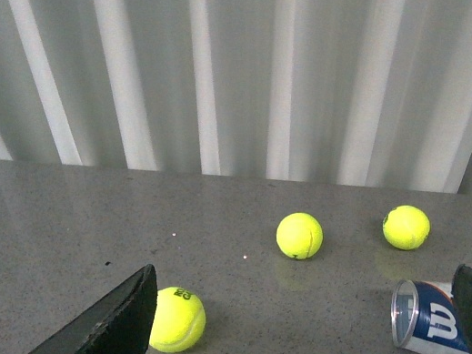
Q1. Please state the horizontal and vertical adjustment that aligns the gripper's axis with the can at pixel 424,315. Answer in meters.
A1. 0.151 m to the right; 0.214 m down

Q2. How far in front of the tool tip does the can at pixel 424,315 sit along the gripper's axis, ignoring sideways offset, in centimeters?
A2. 18.7 cm

